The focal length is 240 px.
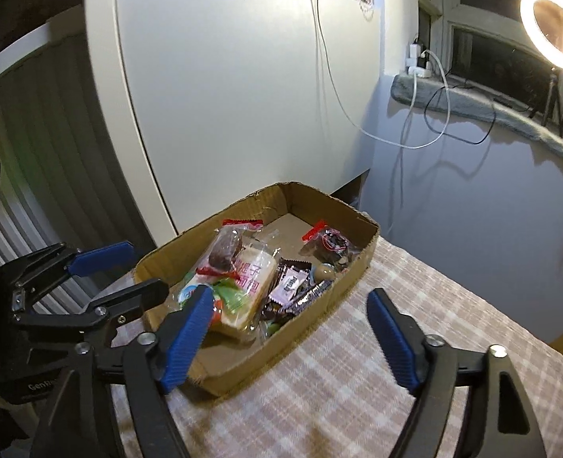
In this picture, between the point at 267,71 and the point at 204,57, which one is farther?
the point at 267,71

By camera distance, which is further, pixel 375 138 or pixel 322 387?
pixel 375 138

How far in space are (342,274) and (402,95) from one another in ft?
1.862

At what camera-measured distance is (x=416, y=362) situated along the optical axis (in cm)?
6.2

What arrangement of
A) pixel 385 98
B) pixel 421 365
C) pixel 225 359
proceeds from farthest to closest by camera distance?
pixel 385 98 → pixel 225 359 → pixel 421 365

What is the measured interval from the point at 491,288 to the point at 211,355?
818mm

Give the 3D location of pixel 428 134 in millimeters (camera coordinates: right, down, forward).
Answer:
(401, -257, 543)

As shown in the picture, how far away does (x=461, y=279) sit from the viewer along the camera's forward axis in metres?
0.644

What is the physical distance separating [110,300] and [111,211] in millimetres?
379

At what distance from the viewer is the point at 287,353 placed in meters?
0.231

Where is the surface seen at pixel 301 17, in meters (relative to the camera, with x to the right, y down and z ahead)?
(0.032, -0.377, 0.314)

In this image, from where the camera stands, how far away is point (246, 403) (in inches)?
7.46

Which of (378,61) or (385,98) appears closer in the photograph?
(378,61)

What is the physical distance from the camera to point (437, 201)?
61.8 centimetres

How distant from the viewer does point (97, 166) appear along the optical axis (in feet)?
1.094

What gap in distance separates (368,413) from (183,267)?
27.5 cm

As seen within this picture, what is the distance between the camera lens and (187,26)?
0.219 m

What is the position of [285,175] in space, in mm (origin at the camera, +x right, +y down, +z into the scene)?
(8, -111, 502)

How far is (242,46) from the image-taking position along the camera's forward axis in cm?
28.9

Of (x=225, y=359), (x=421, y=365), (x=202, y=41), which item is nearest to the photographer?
(x=421, y=365)

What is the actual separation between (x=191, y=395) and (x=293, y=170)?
44.8 centimetres

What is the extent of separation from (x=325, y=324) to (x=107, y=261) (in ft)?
0.733

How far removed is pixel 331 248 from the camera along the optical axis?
29.2cm
